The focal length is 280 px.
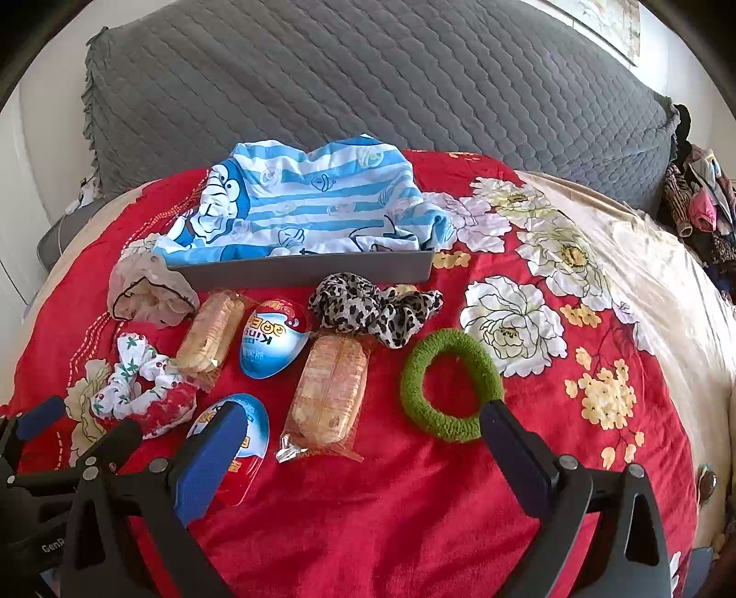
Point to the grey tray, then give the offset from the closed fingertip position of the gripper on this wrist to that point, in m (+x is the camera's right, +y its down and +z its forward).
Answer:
(299, 272), offset (-0.058, -0.073, 0.101)

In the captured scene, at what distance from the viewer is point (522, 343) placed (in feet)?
0.65

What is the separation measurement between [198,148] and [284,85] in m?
0.26

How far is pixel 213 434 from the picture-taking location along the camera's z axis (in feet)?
0.26

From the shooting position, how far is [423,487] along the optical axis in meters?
0.14

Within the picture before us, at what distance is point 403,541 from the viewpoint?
12.1 cm

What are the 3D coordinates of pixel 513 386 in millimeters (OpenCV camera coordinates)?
(104, 50, 178)

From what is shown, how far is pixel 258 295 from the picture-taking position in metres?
0.24

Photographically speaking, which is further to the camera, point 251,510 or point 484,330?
point 484,330

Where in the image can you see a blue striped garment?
(313, 203)

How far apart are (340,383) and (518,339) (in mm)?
140

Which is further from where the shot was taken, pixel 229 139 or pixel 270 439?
pixel 229 139

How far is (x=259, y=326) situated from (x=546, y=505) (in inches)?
6.96

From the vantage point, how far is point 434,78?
1.408ft

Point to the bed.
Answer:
(598, 322)

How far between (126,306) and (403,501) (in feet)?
0.91

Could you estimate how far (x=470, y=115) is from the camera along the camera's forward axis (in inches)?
18.44

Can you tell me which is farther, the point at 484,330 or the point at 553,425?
the point at 484,330

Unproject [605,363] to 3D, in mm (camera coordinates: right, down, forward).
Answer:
(196, 40, 170)

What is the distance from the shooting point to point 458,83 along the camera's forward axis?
42.4 centimetres
